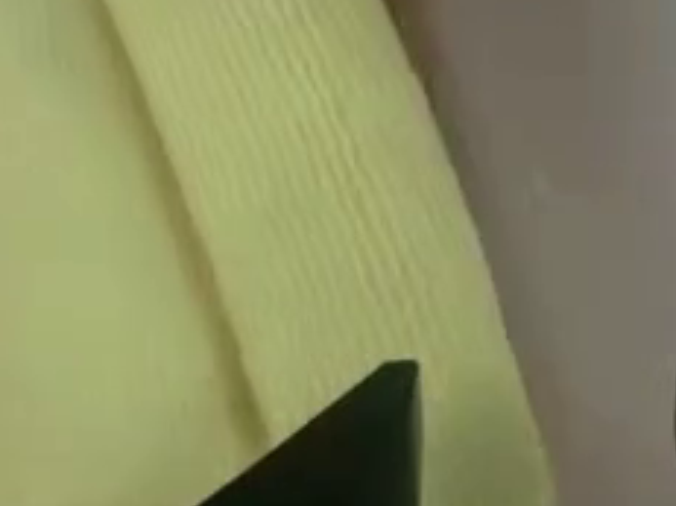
Q1. Along the viewing direction, how far away is the surface at column 563, row 422?
A1. Roughly 5 inches

Q2. How much further from the lens than the surface at column 288, row 501 is the surface at column 159, row 235?
A2. Roughly 3 inches

Q3. How far away does the surface at column 522, row 264 sit from the point where this was shot?
A3. Roughly 6 inches

Q4. Estimate the camera's range to the surface at column 16, row 165.
A4. Roughly 7 inches

Q5. Guess how far the surface at column 460, row 103 is from the lens.
A5. Roughly 6 inches

Q6. camera to the surface at column 654, row 381 distance pls
A6. Roughly 5 inches

Q7. I want to know how far the surface at column 16, row 165 is from the surface at column 563, row 422.
A7. Roughly 4 inches

Q8. Using depth, how far is the surface at column 522, row 264 from the surface at column 288, row 501?
A8. Roughly 3 inches

